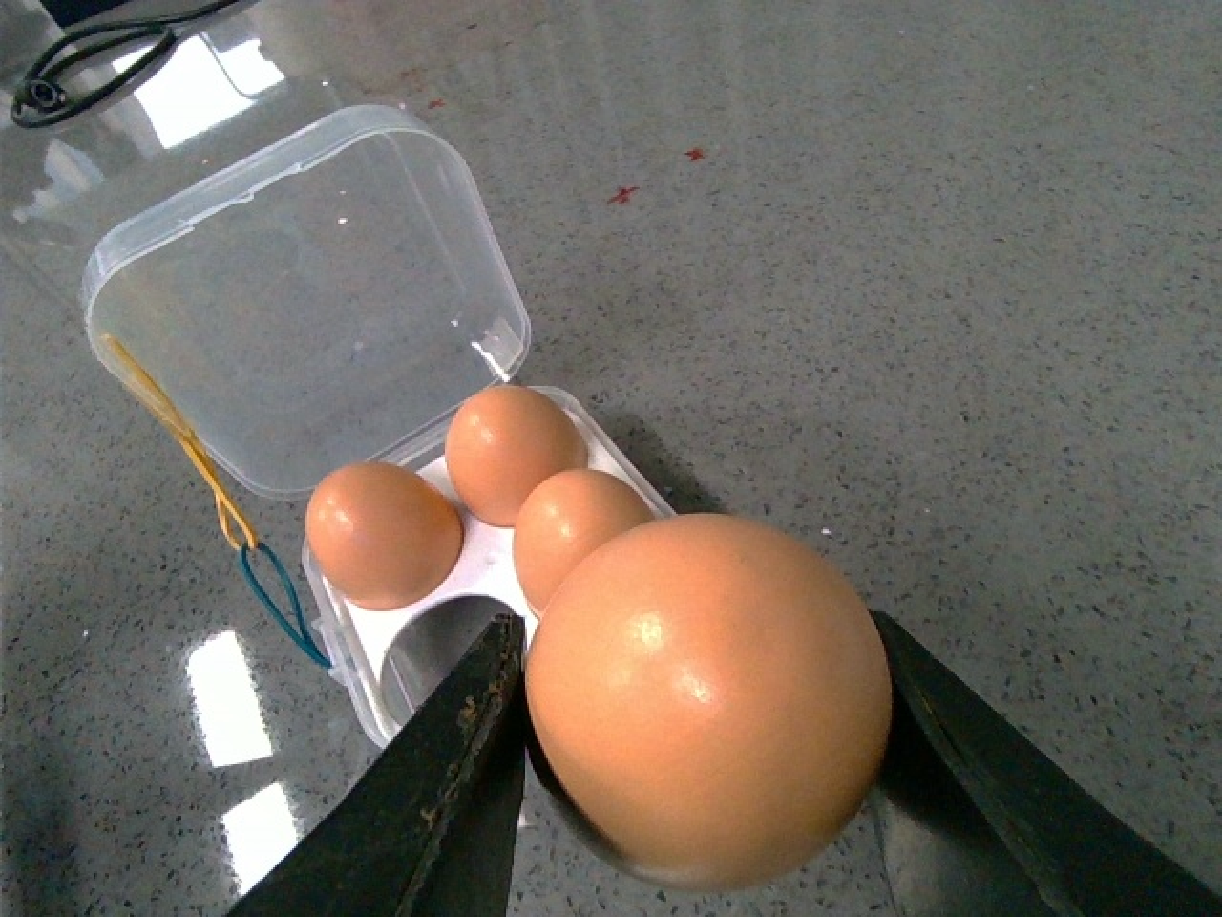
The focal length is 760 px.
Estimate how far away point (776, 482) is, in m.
0.258
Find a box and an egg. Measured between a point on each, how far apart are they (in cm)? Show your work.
Box: pixel (409, 642), depth ≈ 22.0 cm
Egg: pixel (705, 698), depth ≈ 7.3 cm
Offset across the image ≈ 7.4 cm
Depth offset = 22.0 - 7.3 = 14.7 cm
Total distance = √(offset across the image² + depth offset²) = √(7.4² + 14.7²) = 16.5 cm
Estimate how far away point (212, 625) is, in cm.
28.3
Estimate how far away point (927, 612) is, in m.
0.215
